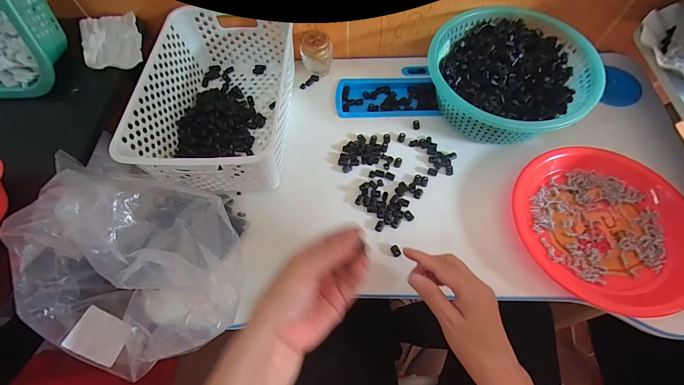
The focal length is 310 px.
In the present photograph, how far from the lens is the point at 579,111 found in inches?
17.70

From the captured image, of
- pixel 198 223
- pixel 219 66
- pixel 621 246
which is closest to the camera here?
pixel 198 223

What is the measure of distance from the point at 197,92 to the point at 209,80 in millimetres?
50

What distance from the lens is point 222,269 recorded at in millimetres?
352

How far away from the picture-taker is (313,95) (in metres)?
0.588

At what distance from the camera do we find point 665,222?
1.397ft

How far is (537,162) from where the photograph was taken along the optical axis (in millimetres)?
458

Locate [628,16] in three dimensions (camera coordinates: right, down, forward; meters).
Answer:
(0.506, -0.310, 0.553)

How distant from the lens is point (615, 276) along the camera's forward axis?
396 millimetres

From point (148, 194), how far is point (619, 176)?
62.2cm

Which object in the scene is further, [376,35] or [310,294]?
[376,35]

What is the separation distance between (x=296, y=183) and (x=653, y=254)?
491mm

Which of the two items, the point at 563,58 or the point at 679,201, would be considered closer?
the point at 679,201

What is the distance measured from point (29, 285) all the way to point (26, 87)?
1.086ft

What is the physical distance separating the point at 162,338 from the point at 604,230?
0.594m

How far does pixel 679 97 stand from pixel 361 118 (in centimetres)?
47.0

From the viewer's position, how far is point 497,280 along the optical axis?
414 mm

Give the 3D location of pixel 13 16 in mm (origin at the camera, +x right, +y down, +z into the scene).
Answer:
(-432, -231, 412)

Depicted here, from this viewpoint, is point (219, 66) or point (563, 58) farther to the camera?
point (219, 66)

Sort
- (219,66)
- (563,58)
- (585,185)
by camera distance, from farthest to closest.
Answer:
(219,66) → (563,58) → (585,185)

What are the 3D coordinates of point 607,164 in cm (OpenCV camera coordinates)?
(39.4, -4.2, 46.6)

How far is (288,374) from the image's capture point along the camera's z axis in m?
0.267

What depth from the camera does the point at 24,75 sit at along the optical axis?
467 millimetres
